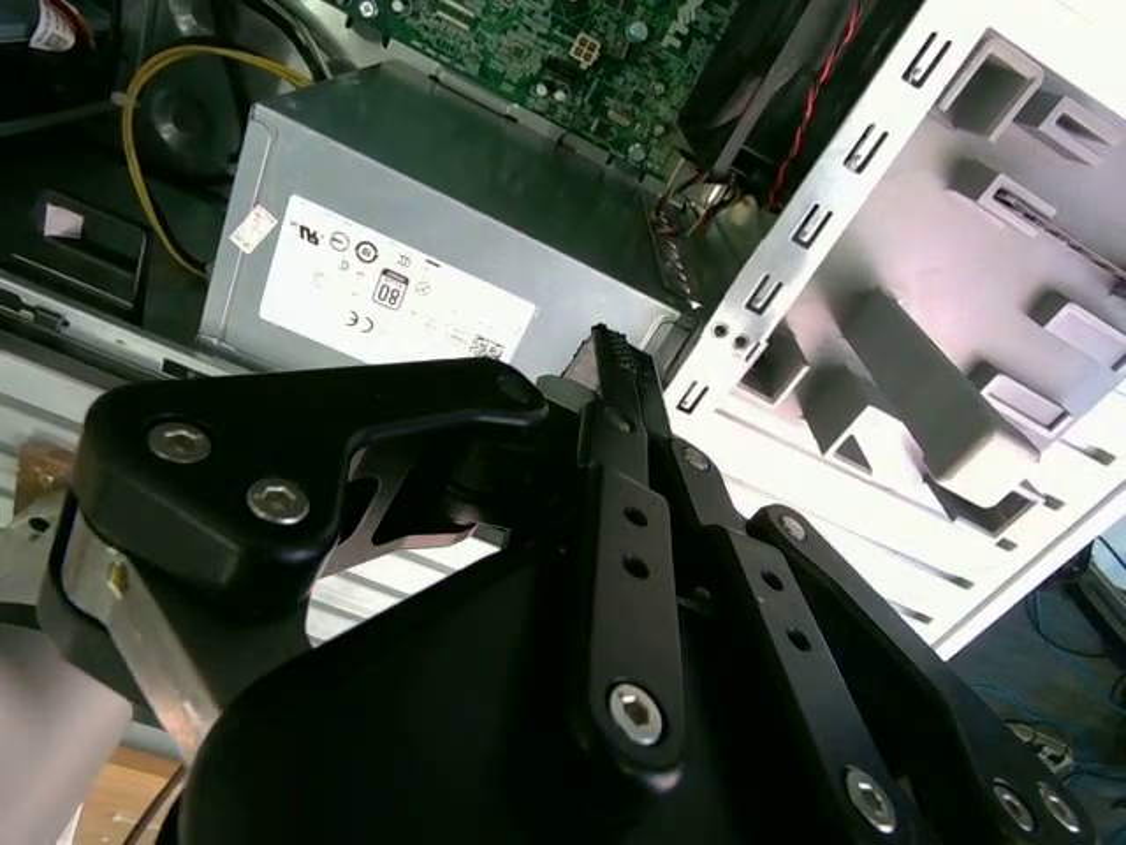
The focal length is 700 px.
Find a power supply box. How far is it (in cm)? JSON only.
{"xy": [440, 264], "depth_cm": 20.7}
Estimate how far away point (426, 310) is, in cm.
21.4
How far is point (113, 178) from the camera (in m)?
0.312
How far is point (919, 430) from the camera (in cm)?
28.4
